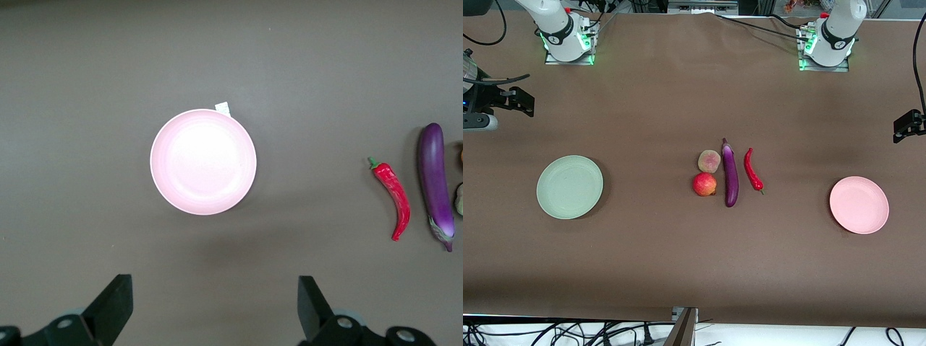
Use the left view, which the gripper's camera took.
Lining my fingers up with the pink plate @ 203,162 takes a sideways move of 0.048 m to the left.
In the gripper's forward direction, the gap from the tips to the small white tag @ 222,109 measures 0.385 m.
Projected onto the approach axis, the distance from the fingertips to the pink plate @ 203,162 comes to 0.381 m.
